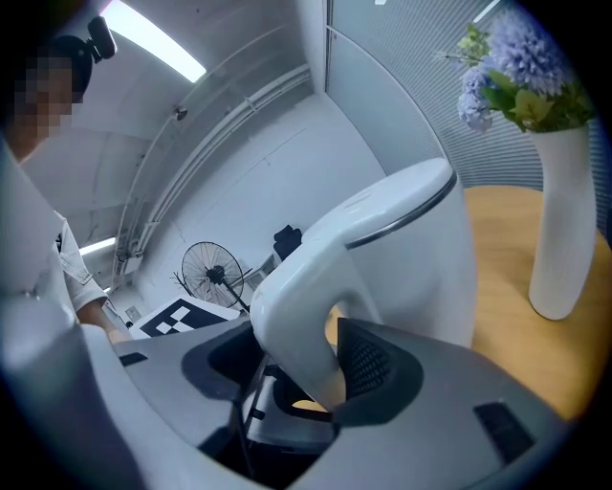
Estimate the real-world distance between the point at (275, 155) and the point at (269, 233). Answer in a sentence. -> The real-world distance between the point at (275, 155) and the point at (269, 233) is approximately 124.3 centimeters.
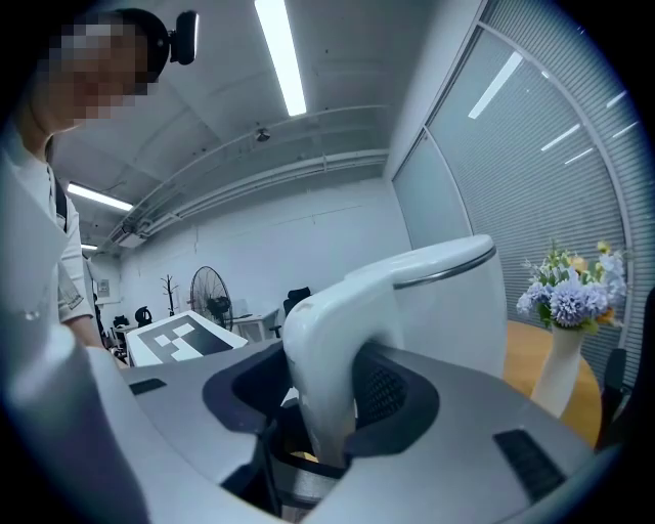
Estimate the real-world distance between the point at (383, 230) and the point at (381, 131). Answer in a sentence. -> The real-world distance between the point at (383, 230) and the point at (381, 131) is approximately 152.5 centimeters.
